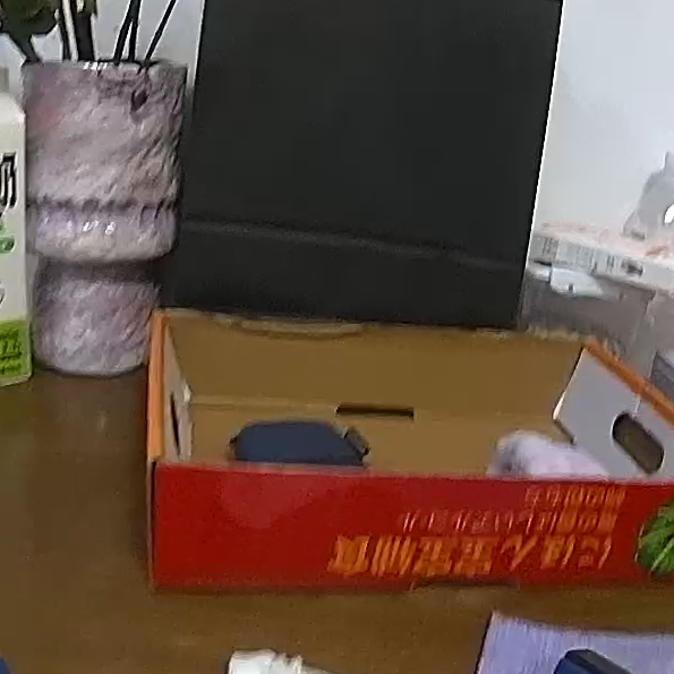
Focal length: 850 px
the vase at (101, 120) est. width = 0.108 meters.
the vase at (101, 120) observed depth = 0.548 meters.
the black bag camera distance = 0.566 meters.
